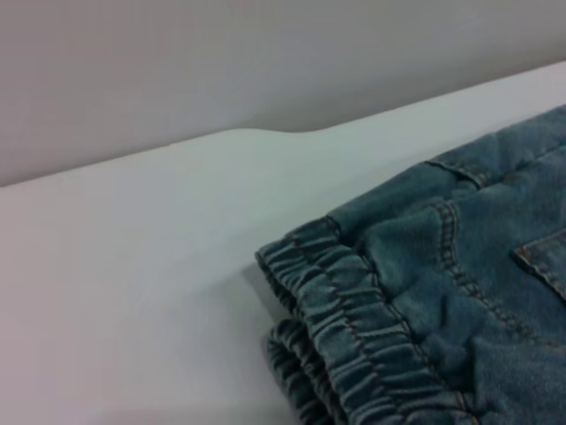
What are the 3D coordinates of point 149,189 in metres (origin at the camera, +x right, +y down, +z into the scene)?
(-0.075, -0.015, 0.315)

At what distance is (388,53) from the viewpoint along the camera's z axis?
382 mm

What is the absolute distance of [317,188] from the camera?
0.326 metres

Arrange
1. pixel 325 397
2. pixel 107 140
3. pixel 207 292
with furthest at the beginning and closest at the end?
pixel 107 140, pixel 207 292, pixel 325 397

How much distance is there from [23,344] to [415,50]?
315 millimetres

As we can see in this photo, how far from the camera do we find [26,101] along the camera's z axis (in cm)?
28.6

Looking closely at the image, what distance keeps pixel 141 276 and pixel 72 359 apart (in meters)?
0.051

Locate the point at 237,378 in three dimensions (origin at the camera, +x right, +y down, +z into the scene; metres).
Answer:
(-0.018, 0.073, 0.240)

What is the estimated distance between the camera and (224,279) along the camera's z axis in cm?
27.5

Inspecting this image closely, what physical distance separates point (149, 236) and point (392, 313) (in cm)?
13.4

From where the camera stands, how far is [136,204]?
307mm

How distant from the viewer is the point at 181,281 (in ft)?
0.895

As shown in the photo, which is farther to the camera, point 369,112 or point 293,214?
point 369,112

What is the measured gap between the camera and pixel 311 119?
0.388 meters

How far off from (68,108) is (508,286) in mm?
250

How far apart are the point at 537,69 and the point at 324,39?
203mm

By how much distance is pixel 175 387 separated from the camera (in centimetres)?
23.6

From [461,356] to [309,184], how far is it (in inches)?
5.32

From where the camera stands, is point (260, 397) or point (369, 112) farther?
point (369, 112)

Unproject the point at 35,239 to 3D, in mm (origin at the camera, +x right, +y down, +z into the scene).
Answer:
(-126, 13, 285)

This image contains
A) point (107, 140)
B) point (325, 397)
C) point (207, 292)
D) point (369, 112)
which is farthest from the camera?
point (369, 112)

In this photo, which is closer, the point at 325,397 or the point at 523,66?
the point at 325,397

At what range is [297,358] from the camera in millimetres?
245
